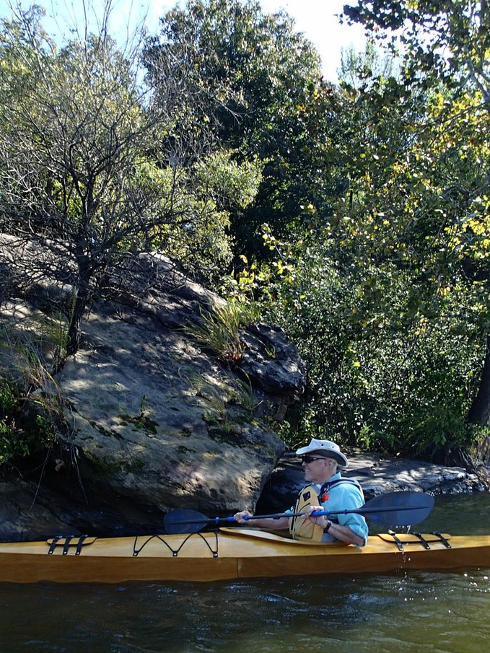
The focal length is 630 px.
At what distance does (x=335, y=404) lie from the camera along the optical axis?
30.3ft

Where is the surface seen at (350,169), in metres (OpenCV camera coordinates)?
(1.44, -2.15, 8.53)

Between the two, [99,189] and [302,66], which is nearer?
[99,189]

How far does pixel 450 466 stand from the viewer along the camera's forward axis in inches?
342

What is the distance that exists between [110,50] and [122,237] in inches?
82.1

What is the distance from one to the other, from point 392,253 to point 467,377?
279 centimetres

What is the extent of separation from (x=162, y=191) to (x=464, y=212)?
182 inches

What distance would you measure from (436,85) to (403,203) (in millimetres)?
1576

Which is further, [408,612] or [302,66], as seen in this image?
[302,66]

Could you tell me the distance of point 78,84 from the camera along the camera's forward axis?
663 centimetres

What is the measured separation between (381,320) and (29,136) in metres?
4.99

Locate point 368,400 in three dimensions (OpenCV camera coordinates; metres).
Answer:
(1.84, 1.10, 9.40)

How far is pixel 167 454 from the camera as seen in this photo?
5.84 m

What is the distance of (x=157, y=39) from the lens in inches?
379

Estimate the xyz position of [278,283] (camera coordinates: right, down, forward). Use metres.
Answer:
(0.53, -0.70, 10.03)

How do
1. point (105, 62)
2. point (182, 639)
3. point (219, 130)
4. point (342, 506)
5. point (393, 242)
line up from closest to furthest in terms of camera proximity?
1. point (182, 639)
2. point (342, 506)
3. point (105, 62)
4. point (393, 242)
5. point (219, 130)

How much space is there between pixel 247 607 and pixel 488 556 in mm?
2027

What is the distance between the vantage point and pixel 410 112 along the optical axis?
9429 mm

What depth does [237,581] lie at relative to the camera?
4734 millimetres

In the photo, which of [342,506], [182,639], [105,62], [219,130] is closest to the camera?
[182,639]

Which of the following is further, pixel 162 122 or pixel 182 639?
pixel 162 122

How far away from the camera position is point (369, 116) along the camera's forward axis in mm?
8697

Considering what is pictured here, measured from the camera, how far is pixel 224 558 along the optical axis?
4803 mm
